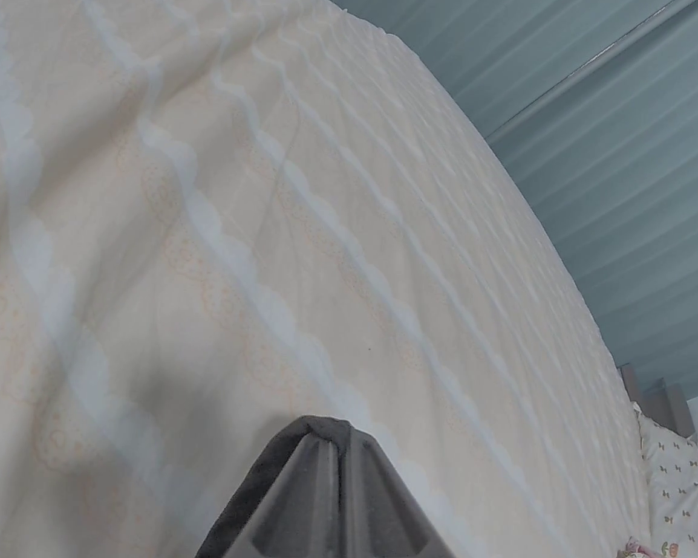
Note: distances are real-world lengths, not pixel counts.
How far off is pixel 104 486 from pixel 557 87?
1.409 metres

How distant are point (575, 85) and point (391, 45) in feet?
2.500

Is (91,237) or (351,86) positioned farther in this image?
(351,86)

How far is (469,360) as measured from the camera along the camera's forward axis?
23.5cm

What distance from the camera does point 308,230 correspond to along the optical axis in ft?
0.584

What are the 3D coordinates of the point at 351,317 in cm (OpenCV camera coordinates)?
(0.1, 2.1, 17.0)

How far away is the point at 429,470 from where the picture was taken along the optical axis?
6.20 inches

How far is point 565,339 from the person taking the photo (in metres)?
0.503

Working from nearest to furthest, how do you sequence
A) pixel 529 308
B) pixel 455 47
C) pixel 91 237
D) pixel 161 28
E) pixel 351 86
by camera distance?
pixel 91 237 → pixel 161 28 → pixel 351 86 → pixel 529 308 → pixel 455 47

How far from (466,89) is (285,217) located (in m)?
1.272

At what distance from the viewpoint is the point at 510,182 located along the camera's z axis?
0.810 m

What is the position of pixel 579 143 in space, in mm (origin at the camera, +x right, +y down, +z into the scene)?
(874, -506, 972)

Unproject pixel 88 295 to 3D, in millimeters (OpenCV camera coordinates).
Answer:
(-87, 6, 86)

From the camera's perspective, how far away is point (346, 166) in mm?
240

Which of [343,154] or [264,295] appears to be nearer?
[264,295]

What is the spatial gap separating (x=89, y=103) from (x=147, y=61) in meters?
0.058

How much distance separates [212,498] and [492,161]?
89.0 centimetres

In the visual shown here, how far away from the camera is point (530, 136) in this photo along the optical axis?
3.457 ft

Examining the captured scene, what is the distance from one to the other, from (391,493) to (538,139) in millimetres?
1350

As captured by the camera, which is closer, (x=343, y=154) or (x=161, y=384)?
(x=161, y=384)

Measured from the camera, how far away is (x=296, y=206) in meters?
0.181

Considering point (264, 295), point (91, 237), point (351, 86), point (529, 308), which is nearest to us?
point (91, 237)

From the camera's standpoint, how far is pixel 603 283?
3.709ft
